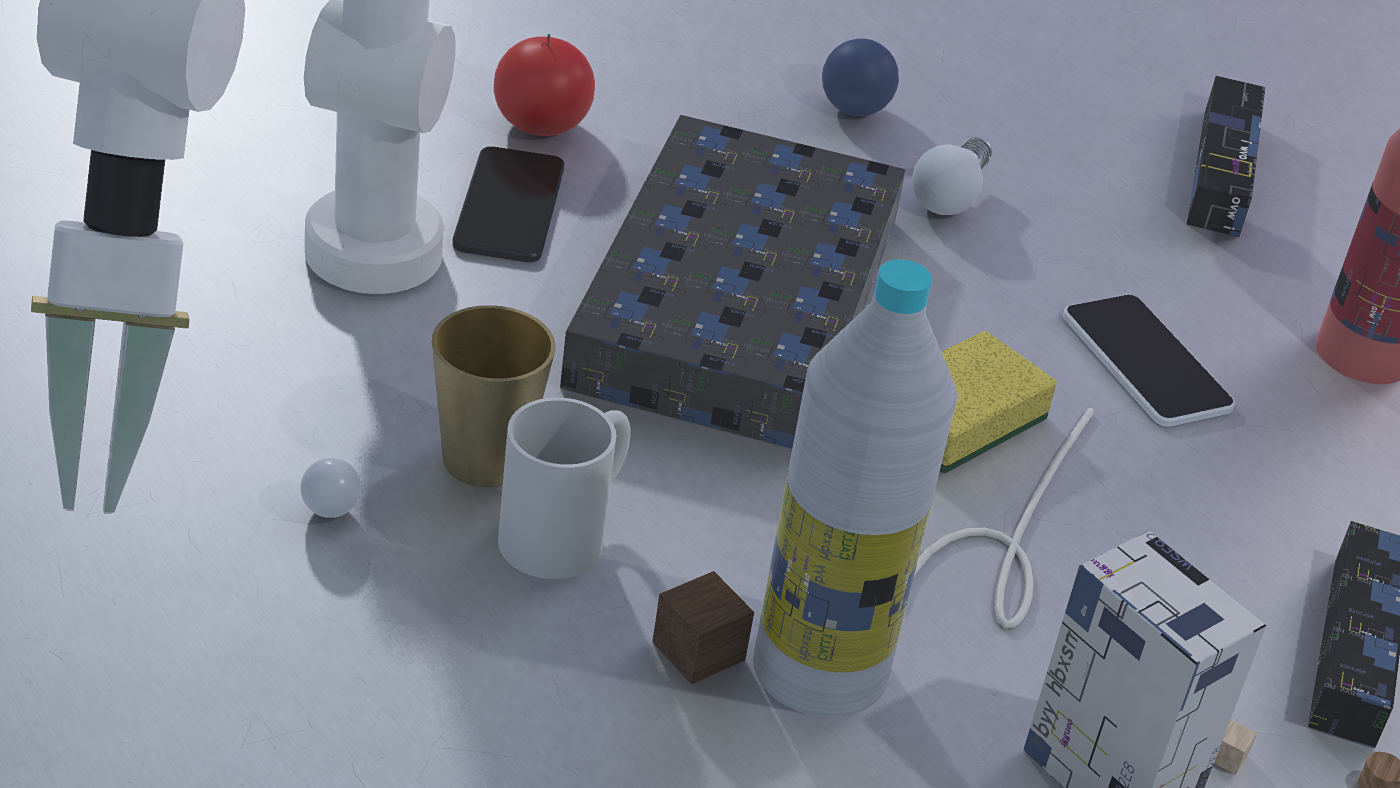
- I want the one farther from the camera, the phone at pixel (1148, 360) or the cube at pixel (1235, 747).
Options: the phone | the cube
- the phone
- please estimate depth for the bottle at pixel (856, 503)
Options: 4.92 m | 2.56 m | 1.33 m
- 1.33 m
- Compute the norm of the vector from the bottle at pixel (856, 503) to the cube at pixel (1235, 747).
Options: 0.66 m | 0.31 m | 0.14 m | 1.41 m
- 0.31 m
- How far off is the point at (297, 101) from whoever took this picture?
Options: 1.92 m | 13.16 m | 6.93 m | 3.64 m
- 1.92 m
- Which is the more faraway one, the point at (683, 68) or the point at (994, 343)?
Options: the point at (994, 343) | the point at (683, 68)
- the point at (683, 68)
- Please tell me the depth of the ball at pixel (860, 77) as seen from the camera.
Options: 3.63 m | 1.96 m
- 1.96 m
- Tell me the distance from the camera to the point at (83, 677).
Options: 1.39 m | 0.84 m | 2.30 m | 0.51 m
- 1.39 m
